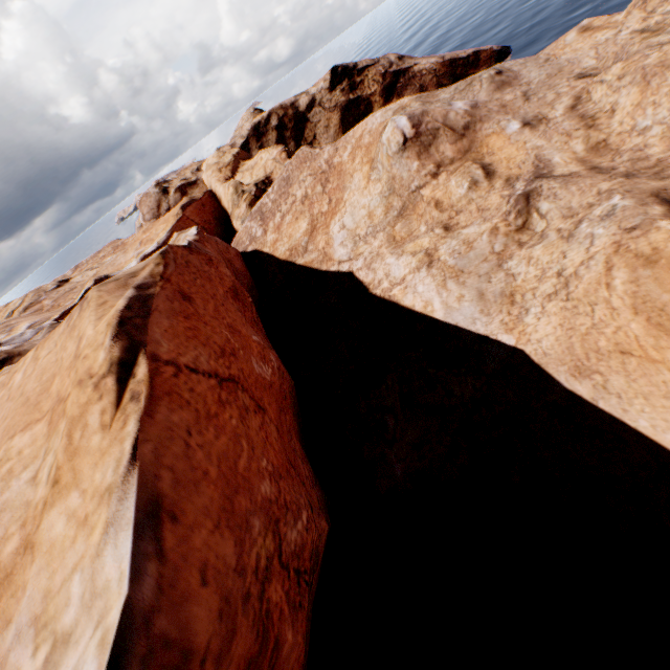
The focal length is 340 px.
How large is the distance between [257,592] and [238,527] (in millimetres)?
807

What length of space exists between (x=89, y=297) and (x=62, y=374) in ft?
5.97

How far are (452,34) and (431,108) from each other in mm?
71963

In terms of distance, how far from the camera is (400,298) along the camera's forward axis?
14.3 meters

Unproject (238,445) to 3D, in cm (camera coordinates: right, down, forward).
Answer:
(-161, 184, 559)

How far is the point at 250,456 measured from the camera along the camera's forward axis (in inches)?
227

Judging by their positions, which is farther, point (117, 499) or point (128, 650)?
point (117, 499)

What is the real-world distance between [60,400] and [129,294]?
2212mm

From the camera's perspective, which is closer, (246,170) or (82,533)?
(82,533)

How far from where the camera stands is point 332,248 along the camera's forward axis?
19703 mm

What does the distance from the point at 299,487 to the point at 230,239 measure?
34.5 meters

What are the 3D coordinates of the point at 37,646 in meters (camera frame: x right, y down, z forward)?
(-2.89, 3.02, 3.25)

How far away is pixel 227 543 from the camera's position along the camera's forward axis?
13.1ft

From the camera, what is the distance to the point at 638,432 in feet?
27.3

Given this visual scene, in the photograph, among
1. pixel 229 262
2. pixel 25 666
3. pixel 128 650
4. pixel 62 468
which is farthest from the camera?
pixel 229 262

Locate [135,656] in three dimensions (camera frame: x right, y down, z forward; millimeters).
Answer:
(-1644, 2654, 2762)

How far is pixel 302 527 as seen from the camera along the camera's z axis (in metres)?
6.44

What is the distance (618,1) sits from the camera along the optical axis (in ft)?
115

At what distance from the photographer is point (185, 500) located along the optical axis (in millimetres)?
3854

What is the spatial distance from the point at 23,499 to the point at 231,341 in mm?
4241

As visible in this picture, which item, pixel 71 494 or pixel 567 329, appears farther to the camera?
pixel 567 329

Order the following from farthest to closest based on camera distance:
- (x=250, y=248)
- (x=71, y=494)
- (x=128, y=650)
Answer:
(x=250, y=248)
(x=71, y=494)
(x=128, y=650)

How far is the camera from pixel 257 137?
44.7m
